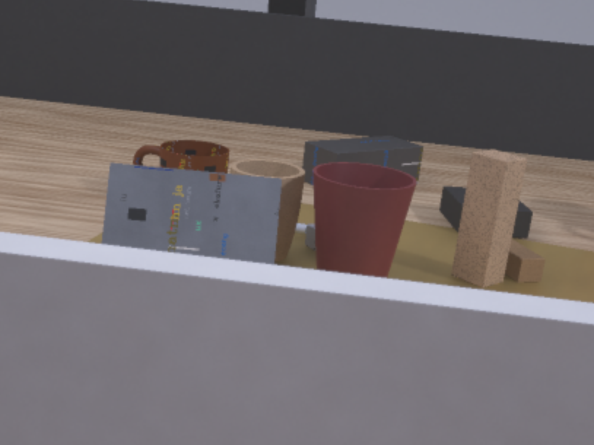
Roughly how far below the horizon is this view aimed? 17°
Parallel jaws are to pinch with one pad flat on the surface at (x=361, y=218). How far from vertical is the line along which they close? 82°
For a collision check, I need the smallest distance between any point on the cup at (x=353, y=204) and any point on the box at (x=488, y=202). 0.051 metres
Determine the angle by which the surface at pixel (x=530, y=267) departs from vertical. 1°
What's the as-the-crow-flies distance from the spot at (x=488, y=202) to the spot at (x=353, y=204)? 0.127 metres
